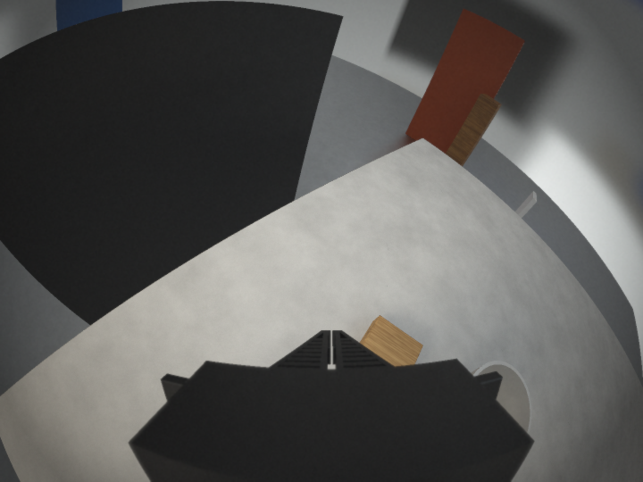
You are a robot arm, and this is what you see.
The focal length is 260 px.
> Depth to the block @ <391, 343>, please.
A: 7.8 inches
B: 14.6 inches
A
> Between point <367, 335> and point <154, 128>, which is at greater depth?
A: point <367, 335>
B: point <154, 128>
B
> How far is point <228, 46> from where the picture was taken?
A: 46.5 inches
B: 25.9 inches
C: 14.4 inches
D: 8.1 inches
C
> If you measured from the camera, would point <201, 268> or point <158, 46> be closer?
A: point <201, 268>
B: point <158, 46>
A
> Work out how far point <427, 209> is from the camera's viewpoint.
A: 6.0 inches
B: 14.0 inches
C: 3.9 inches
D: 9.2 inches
B
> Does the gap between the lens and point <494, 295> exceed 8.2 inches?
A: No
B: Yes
B
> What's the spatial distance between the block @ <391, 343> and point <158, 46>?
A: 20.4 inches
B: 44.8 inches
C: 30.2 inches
A
